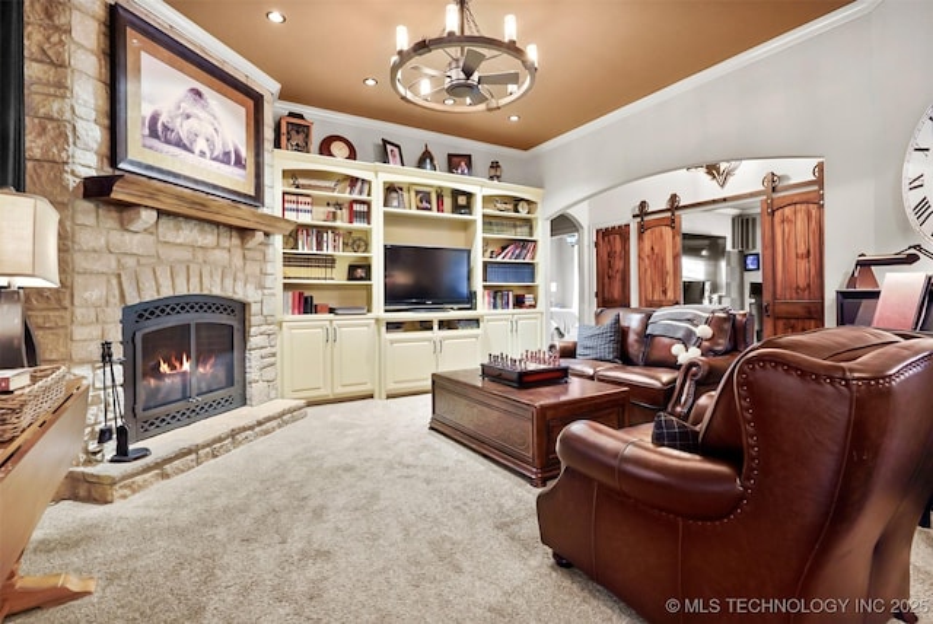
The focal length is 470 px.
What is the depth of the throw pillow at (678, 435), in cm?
138.3
